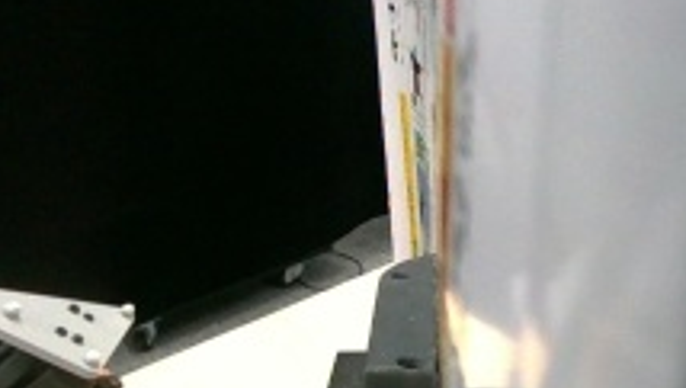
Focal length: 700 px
By my estimate, point <261, 283> is 1.72 m from the camera.
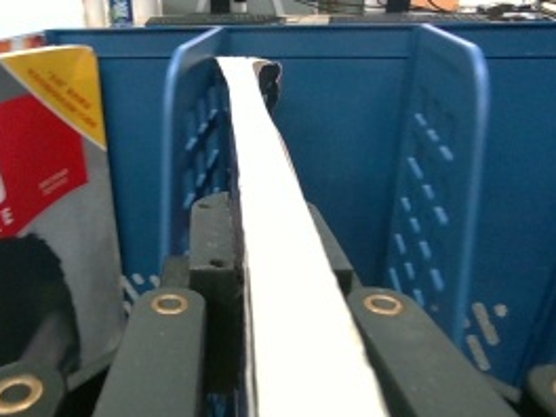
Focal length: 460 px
By my estimate, point <487, 232> is 0.23 m from the camera.
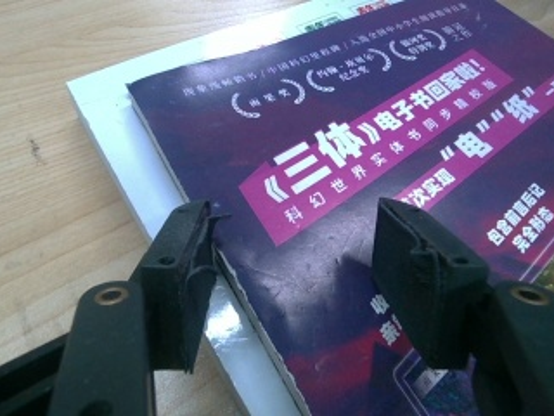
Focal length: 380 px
By my estimate, the white-covered book at <115, 137> is 0.11 m from the camera.
